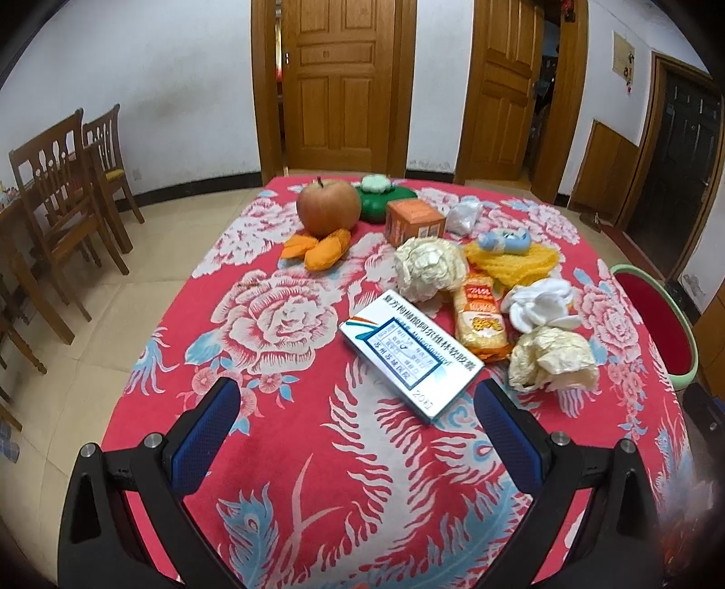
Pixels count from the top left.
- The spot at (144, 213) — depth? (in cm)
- about 164.2 centimeters
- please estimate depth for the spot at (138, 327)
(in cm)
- about 88.9 centimeters
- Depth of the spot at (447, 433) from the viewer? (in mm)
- about 155 millimeters
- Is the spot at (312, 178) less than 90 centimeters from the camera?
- yes
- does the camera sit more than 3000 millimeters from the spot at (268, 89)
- no
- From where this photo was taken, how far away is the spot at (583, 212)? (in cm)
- about 185.6 centimeters
